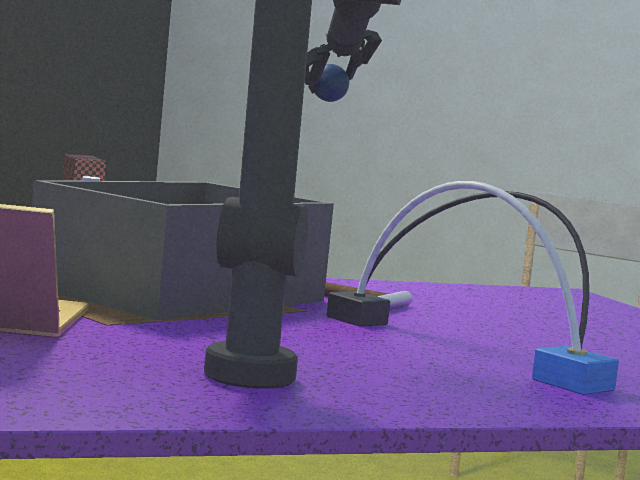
Prompt: depth from camera for the ball located at column 332, row 83
(in m)
Response: Roughly 1.85 m

Prompt: depth from camera for the surface at column 246, row 273
(in m)
Response: Roughly 1.49 m

Prompt: depth from camera for the surface at column 132, row 254
(in m)
Response: Roughly 1.86 m

